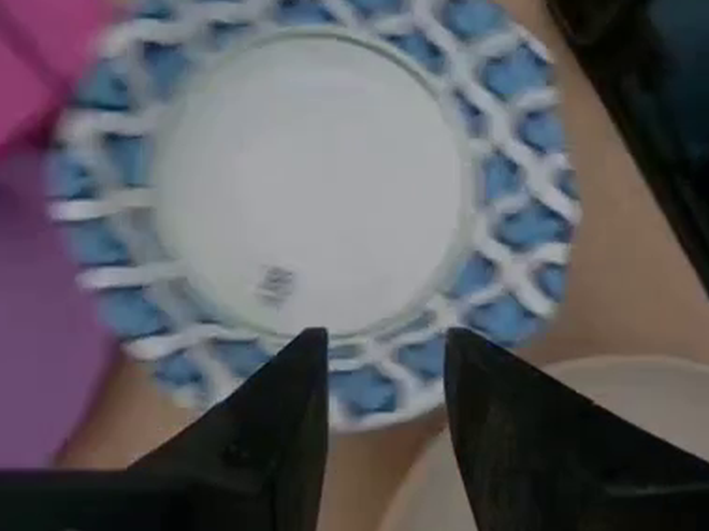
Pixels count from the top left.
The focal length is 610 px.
(1) Can you measure the spot at pixel (608, 427) to the spot at pixel (318, 287) (inches)? Round it. Format: JSON
Solution: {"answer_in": 7}
(2) Distance of the spot at pixel (500, 182) from the lens (inches)? Round it. Format: JSON
Solution: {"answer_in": 9}
(3) What's the extra depth of the spot at pixel (605, 107) beyond the spot at pixel (608, 427) (inches)? Round it. Format: JSON
Solution: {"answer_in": 11}
